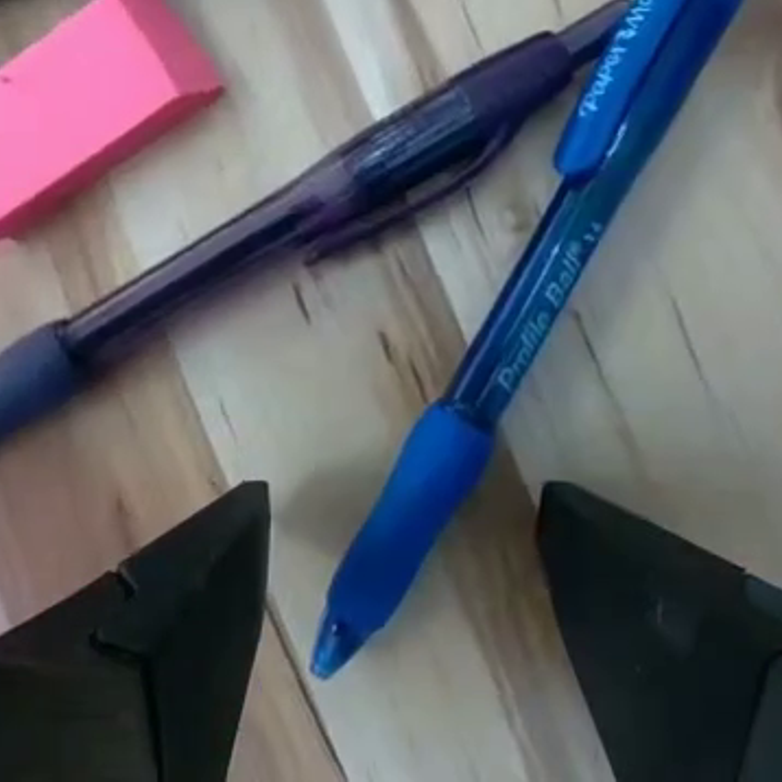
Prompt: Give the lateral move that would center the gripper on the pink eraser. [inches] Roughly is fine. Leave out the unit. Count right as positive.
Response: -2

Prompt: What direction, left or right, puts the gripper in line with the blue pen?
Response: right

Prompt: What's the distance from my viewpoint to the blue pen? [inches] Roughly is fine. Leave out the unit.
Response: 4

